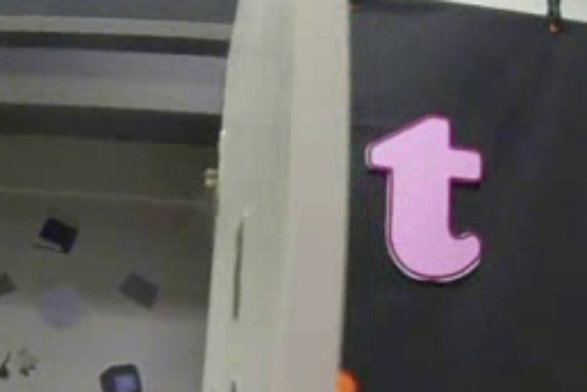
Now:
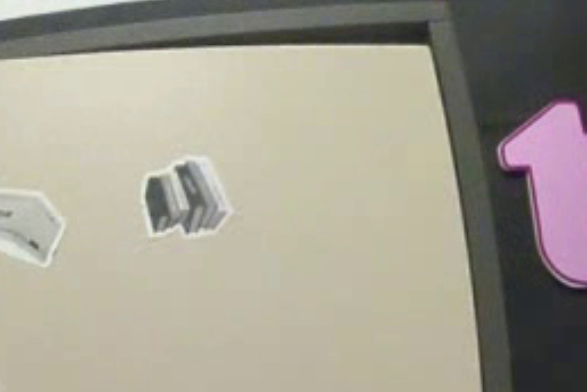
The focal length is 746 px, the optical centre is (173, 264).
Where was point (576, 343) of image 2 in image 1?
[406, 326]
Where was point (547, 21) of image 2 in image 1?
[444, 45]
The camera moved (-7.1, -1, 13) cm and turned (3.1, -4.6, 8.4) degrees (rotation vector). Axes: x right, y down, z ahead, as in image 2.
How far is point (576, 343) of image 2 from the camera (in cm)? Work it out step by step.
Same point in image 1: (406, 326)
Lens distortion: too large to triangulate
Depth ≈ 71.2 cm
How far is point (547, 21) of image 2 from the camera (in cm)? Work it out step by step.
Same point in image 1: (444, 45)
Lens distortion: too large to triangulate
Depth ≈ 81.5 cm
